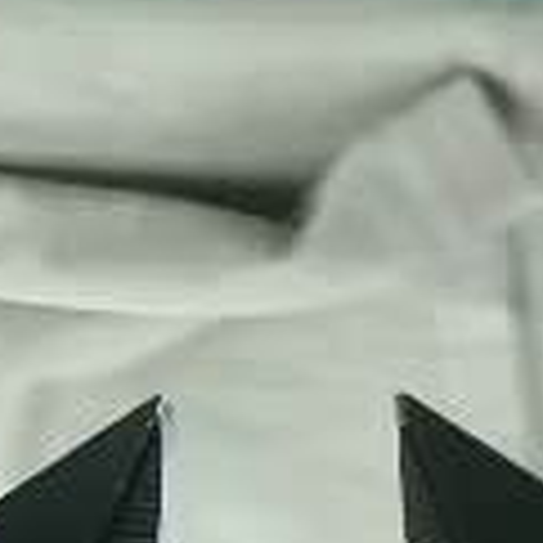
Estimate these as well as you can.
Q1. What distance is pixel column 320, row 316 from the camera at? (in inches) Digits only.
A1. 10.4

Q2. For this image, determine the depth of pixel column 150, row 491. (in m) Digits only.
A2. 0.145

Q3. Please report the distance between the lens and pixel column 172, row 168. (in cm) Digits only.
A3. 25.7

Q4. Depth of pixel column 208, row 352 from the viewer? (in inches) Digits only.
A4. 11.1

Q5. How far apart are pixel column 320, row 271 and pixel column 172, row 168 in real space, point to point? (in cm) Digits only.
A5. 4.5

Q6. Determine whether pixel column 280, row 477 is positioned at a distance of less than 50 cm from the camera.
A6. yes

